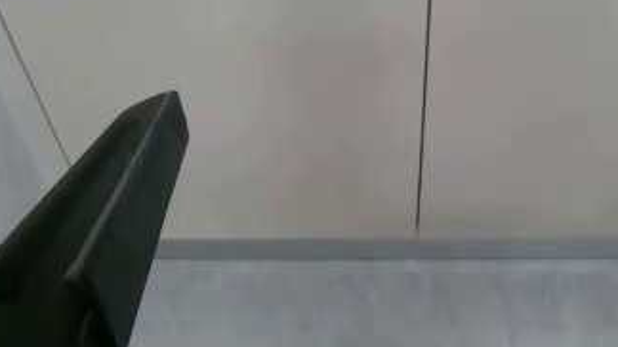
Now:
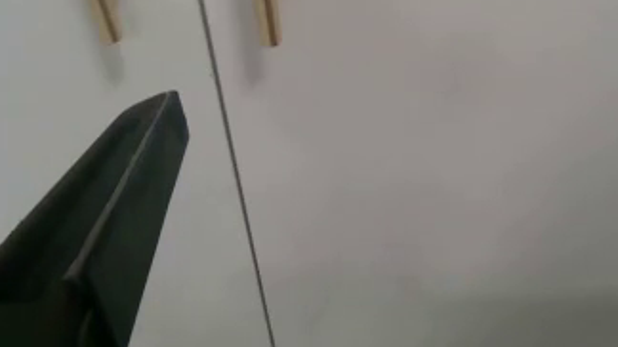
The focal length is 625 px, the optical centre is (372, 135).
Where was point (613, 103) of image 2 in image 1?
out of view
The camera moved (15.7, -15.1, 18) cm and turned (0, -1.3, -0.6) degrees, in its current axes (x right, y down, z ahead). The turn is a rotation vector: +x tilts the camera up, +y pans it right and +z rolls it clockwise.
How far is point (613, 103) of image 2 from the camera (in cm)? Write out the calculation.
Match in image 1: out of view, so can't triangulate
Estimated depth: about 33.2 cm
